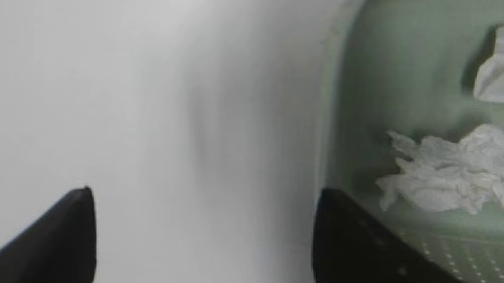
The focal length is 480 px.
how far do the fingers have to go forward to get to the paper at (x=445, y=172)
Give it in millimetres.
117 millimetres
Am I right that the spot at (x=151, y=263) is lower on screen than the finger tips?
Yes
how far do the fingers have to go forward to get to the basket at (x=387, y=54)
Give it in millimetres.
128 millimetres
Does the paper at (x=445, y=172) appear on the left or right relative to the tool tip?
Right
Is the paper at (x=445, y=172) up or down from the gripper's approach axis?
Down
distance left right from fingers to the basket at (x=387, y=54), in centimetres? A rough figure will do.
Right 9 centimetres
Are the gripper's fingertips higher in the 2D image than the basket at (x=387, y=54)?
No
